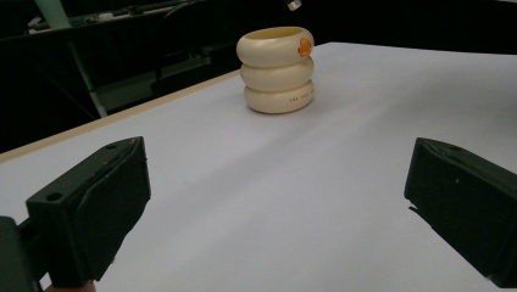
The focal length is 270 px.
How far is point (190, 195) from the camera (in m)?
0.249
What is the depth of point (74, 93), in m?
1.468
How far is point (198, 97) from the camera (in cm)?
46.7
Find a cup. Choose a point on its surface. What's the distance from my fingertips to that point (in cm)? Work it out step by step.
Where the fingertips would meet: pixel (282, 150), depth ≈ 11.2 cm
Cup: pixel (273, 48), depth ≈ 32.2 cm
Ahead = object depth − fingertip depth = 32.2 − 11.2 = 21.0 cm
Right of the fingertips ≈ 0.8 cm
Down from the fingertips ≈ -12.2 cm
Total distance = √(ahead² + right² + down²) = √(21.0² + 0.8² + (-12.2)²) = 24.3 cm
